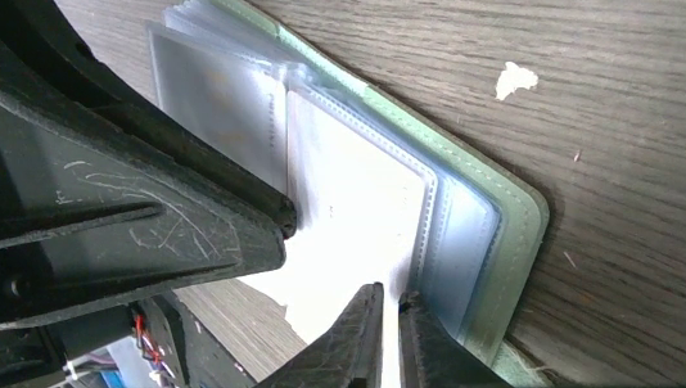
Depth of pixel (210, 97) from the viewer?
8.0 inches
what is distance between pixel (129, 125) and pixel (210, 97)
1.7 inches
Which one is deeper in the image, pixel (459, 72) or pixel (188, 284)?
pixel (188, 284)
